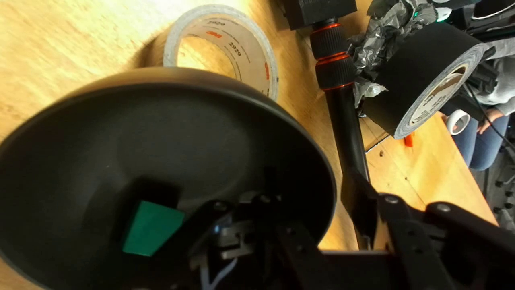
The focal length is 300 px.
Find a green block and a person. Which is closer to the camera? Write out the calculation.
Green block: pixel (153, 229), depth ≈ 19.7 cm
Person: pixel (482, 139), depth ≈ 139.8 cm
Comparison: 19.7 < 139.8
Answer: green block
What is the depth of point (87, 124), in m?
0.159
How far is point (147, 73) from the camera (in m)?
0.113
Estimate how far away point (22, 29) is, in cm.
17.9
